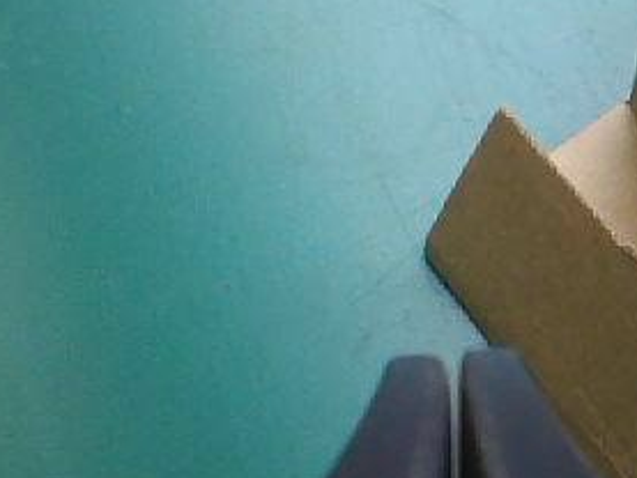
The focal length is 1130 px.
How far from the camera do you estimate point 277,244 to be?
43.8 cm

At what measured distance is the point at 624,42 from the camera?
0.446 meters

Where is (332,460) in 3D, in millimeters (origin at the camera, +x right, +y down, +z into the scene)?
(6, 78, 415)

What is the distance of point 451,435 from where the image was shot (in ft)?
0.329

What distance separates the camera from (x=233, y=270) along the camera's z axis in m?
0.438

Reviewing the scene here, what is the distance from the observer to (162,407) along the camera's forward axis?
0.432 metres

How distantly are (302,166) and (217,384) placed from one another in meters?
0.088

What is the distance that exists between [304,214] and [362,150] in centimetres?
3.4

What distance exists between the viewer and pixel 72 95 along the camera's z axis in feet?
1.538

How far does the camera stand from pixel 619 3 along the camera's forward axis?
1.482ft

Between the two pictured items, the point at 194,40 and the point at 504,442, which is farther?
the point at 194,40

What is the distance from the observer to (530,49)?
0.450 m

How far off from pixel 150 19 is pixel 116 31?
0.048 feet

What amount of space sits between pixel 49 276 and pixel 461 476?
0.364 meters

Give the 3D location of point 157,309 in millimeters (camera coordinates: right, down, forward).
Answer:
(-60, 26, 441)

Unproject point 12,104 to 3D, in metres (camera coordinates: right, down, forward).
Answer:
(-0.122, -0.055, 0.470)

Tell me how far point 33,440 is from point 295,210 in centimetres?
12.4

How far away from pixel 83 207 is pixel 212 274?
2.29 inches

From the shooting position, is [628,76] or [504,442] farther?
[628,76]

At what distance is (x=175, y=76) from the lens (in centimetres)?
46.6
